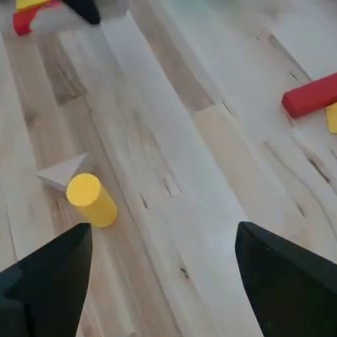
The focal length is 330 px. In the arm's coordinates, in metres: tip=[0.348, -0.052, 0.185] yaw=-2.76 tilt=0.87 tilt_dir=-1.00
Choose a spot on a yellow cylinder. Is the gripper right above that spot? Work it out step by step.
Yellow cylinder: pixel (92, 198)
Where the gripper would land: (194, 307)
Error right in the picture ~ -0.073 m
Error up in the picture ~ 0.078 m
Picture right, in the arm's axes = (cos(yaw), sin(yaw)) = (cos(-2.76), sin(-2.76)) = (-0.928, -0.372)
Picture up, in the arm's axes = (-sin(yaw), cos(yaw)) = (0.372, -0.928)
Move = error right * picture right + error up * picture up = -0.073 * (-0.928, -0.372) + 0.078 * (0.372, -0.928) = (0.097, -0.045) m
Goal = tip + move = (0.348, -0.052) + (0.097, -0.045) = (0.445, -0.097) m
Length of the move = sqrt(0.097**2 + (-0.045)**2) = 0.107 m
Lined up (within 0.02 m)? 0.107 >= 0.02, so no
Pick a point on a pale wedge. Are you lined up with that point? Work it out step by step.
Pale wedge: pixel (63, 173)
Where the gripper would land: (194, 307)
Error right in the picture ~ -0.115 m
Error up in the picture ~ 0.122 m
Picture right, in the arm's axes = (cos(yaw), sin(yaw)) = (cos(-2.76), sin(-2.76)) = (-0.928, -0.372)
Picture up, in the arm's axes = (-sin(yaw), cos(yaw)) = (0.372, -0.928)
Move = error right * picture right + error up * picture up = -0.115 * (-0.928, -0.372) + 0.122 * (0.372, -0.928) = (0.152, -0.070) m
Goal = tip + move = (0.348, -0.052) + (0.152, -0.070) = (0.500, -0.122) m
Length of the move = sqrt(0.152**2 + (-0.070)**2) = 0.167 m
Lined up (within 0.02 m)? 0.167 >= 0.02, so no
